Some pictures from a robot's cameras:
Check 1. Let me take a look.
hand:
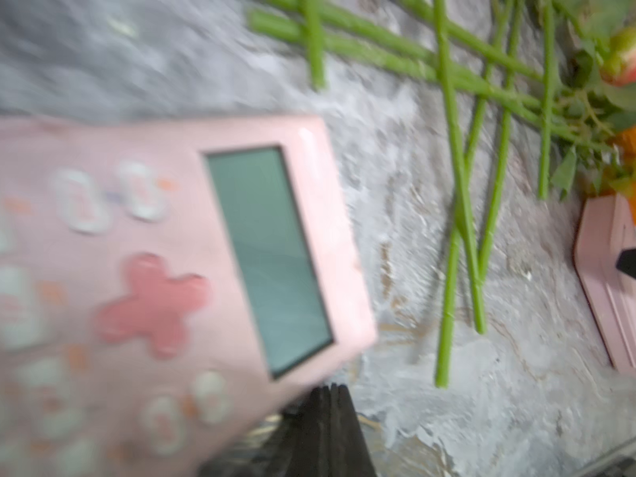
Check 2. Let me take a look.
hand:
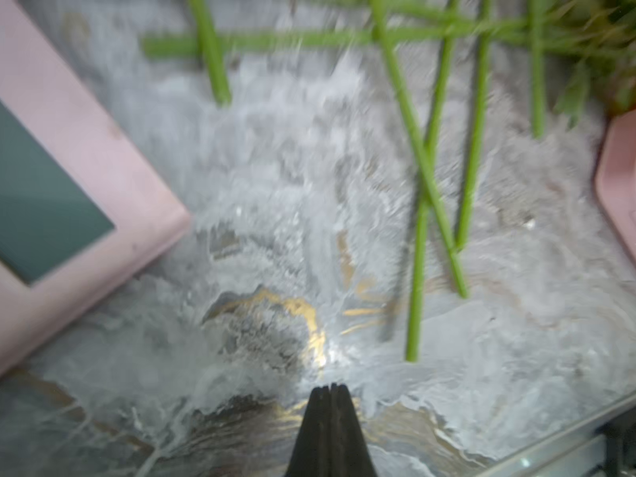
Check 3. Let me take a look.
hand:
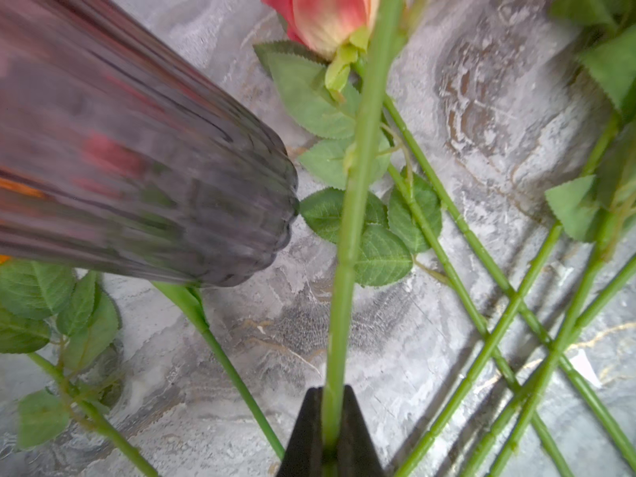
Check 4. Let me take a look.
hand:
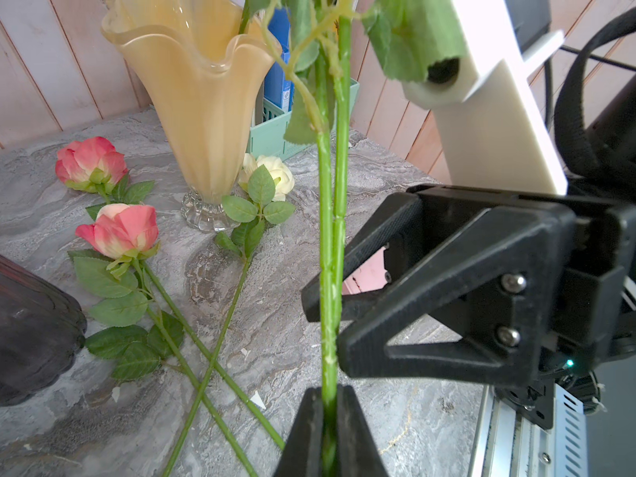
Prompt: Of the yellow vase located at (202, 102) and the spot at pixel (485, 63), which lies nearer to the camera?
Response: The spot at pixel (485, 63)

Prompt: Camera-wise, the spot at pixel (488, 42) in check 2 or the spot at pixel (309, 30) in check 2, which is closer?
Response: The spot at pixel (309, 30) in check 2

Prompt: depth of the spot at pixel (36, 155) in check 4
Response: 41 cm

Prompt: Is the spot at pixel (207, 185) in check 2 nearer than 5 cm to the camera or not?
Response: No

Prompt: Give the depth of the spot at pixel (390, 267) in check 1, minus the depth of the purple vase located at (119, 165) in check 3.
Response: 4 cm

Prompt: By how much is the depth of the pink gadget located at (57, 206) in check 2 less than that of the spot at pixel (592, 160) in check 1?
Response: 15 cm

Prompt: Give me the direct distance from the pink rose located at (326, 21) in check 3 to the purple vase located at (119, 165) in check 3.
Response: 11 cm

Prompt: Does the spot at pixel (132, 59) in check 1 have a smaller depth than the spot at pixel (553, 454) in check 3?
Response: Yes

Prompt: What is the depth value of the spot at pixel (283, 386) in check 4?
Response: 29 cm

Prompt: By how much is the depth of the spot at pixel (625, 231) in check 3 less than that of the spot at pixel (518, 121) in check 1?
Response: 6 cm

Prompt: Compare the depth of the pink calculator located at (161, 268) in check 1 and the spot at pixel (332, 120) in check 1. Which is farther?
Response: The spot at pixel (332, 120) in check 1

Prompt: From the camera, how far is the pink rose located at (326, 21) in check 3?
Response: 13 cm

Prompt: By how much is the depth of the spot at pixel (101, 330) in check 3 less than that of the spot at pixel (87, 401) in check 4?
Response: 5 cm

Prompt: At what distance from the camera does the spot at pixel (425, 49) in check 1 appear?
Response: 14 cm

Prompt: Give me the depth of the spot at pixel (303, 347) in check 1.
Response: 8 cm

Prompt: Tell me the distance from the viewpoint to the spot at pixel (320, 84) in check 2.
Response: 12 cm

